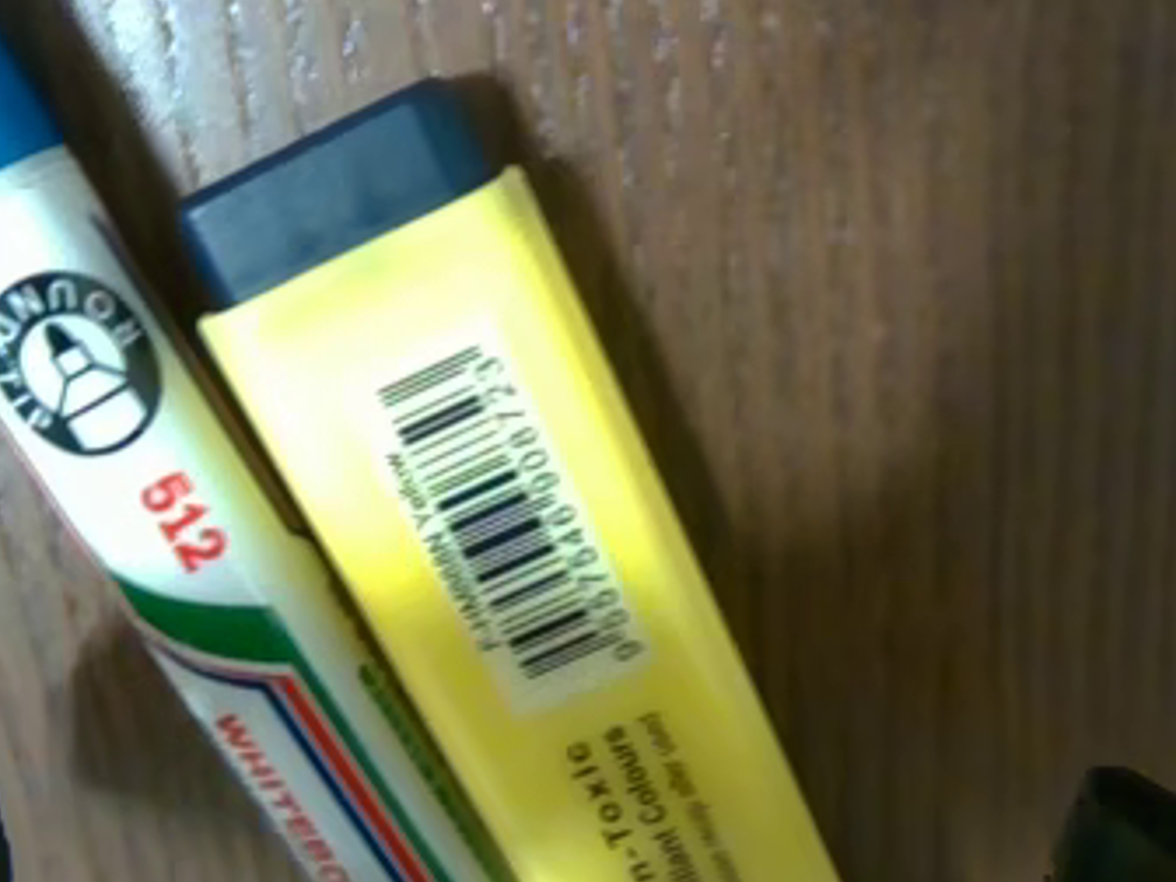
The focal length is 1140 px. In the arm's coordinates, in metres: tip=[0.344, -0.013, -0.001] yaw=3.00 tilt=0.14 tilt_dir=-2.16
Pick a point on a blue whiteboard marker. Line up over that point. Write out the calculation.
Blue whiteboard marker: pixel (61, 397)
Where the gripper would land: (508, 831)
Error right in the image ≈ -0.032 m
Error up in the image ≈ 0.038 m
Image right, in the arm's axes = (cos(yaw), sin(yaw)) = (cos(3.00), sin(3.00)) = (-0.990, 0.141)
Image up, in the arm's axes = (-sin(yaw), cos(yaw)) = (-0.141, -0.990)
Move = error right × image right + error up × image up = -0.032 × (-0.990, 0.141) + 0.038 × (-0.141, -0.990) = (0.026, -0.042) m
Goal = tip + move = (0.344, -0.013) + (0.026, -0.042) = (0.370, -0.055) m
Distance to move = √(0.026² + (-0.042)²) = 0.049 m
Lined up before the move (within 0.02 m)? 0.049 ≥ 0.02, so no
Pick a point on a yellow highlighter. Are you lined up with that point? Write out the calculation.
Yellow highlighter: pixel (516, 568)
Where the gripper would land: (508, 831)
Error right in the image ≈ 0.000 m
Error up in the image ≈ 0.025 m
Image right, in the arm's axes = (cos(yaw), sin(yaw)) = (cos(3.00), sin(3.00)) = (-0.990, 0.141)
Image up, in the arm's axes = (-sin(yaw), cos(yaw)) = (-0.141, -0.990)
Move = error right × image right + error up × image up = 0.000 × (-0.990, 0.141) + 0.025 × (-0.141, -0.990) = (-0.004, -0.025) m
Goal = tip + move = (0.344, -0.013) + (-0.004, -0.025) = (0.340, -0.038) m
Distance to move = √((-0.004)² + (-0.025)²) = 0.025 m
Lined up (within 0.02 m)? 0.025 ≥ 0.02, so no
